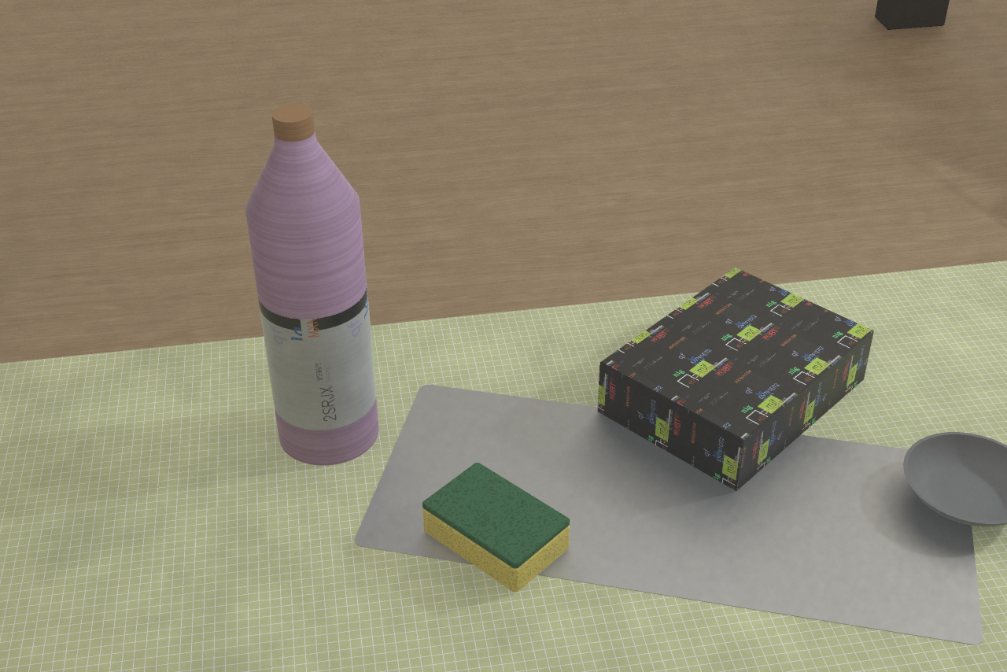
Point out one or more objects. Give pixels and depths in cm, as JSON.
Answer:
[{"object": "sponge", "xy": [496, 526], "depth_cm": 98.5}, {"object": "box", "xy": [733, 375], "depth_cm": 109.3}]

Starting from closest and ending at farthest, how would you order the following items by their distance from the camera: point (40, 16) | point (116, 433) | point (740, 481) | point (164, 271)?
point (740, 481) → point (116, 433) → point (164, 271) → point (40, 16)

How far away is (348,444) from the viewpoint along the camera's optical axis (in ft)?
3.561

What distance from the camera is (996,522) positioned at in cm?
99.9

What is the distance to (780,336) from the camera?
3.733 feet

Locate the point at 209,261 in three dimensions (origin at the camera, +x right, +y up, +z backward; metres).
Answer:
(-0.656, 0.166, -2.843)

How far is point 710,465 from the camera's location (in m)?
1.069

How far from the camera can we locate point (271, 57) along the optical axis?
3.706 meters

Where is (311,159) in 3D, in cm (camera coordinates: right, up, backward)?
(-14.3, 13.1, -94.7)

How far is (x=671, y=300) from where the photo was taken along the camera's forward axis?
1.284m

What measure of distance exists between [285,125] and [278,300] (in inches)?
5.58

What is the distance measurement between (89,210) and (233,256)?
42.6 cm

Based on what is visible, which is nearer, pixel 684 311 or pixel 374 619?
pixel 374 619

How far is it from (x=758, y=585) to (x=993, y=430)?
0.976 ft

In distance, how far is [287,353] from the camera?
1024mm

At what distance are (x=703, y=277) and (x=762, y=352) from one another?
1681mm

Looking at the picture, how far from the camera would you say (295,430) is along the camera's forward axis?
1075 mm

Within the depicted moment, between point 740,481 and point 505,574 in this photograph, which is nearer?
point 505,574
